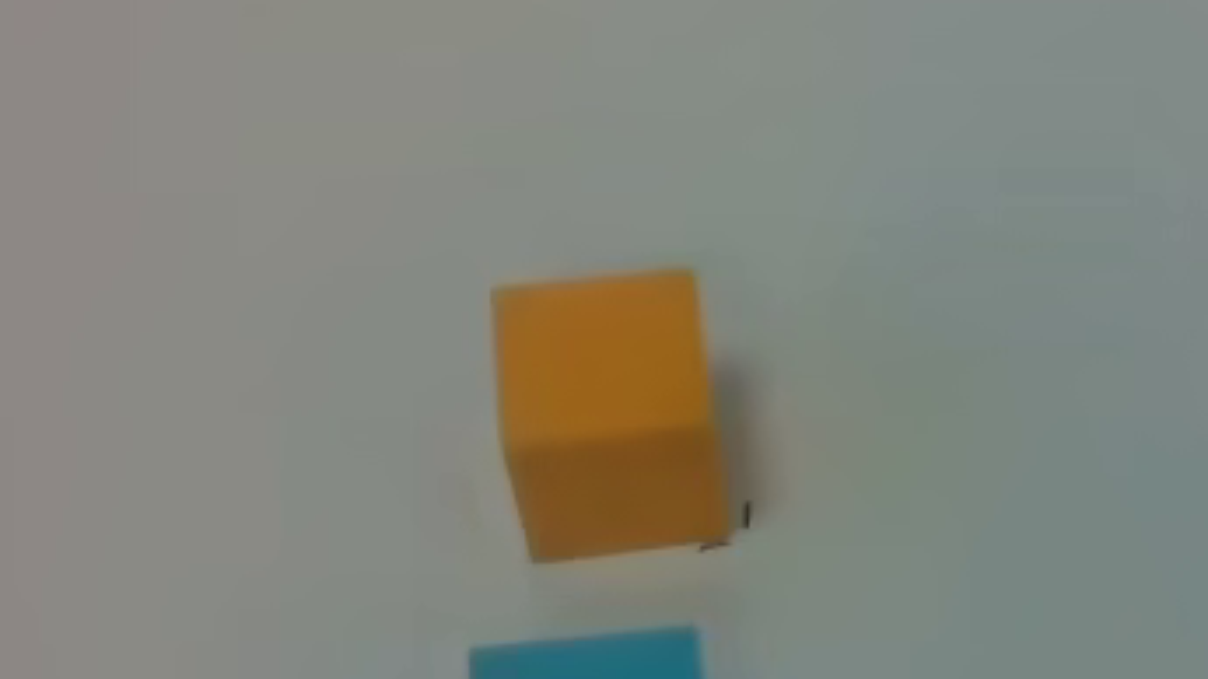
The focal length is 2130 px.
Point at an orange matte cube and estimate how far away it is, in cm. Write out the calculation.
Location: (611, 435)
Edges: (592, 280), (625, 551)
Span in pixels = sqrt((625 - 592)^2 + (551 - 280)^2) = 273 px
Real span: about 5.4 cm
Distance = focal length * real span / span in pixels = 2130 * 5.4 / 273 = 42.1 cm
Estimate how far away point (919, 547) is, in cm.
43.6
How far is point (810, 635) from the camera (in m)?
0.424
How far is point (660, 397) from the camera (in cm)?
40.5
